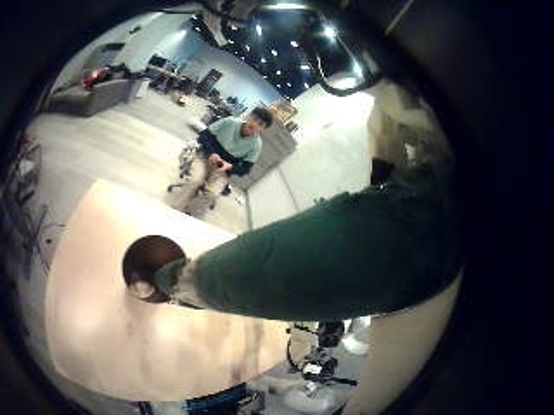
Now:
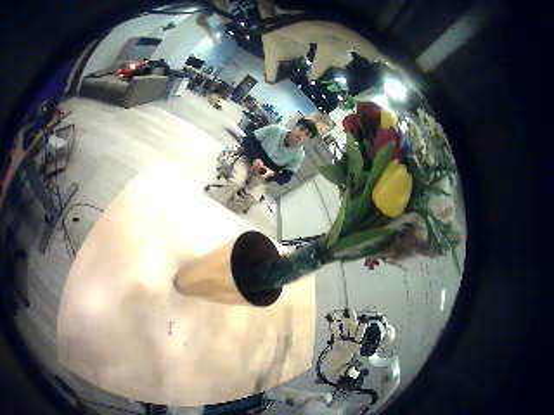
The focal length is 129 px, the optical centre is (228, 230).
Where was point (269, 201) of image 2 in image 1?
[236, 193]
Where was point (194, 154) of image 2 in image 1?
[155, 156]
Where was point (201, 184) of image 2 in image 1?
[164, 185]
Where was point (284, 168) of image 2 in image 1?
[243, 159]
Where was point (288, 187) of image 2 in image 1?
[253, 177]
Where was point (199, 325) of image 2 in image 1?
[157, 324]
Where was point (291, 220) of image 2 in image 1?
[259, 209]
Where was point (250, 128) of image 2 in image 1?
[213, 122]
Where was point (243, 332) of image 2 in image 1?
[204, 326]
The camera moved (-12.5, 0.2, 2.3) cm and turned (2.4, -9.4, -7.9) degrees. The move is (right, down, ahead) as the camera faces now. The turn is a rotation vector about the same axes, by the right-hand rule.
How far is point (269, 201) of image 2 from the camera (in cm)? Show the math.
Match in image 1: (236, 193)
Lens distortion: small
With the camera's turn undone = (236, 193) rotated by (-2.4, 9.4, 7.9) degrees = (262, 201)
Shift in x = 262 - 269 = -7 px, too small to triangulate
Depth ~ 234.9 cm
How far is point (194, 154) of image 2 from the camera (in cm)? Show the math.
Match in image 1: (155, 156)
Lens distortion: too large to triangulate
Depth ~ 168.9 cm
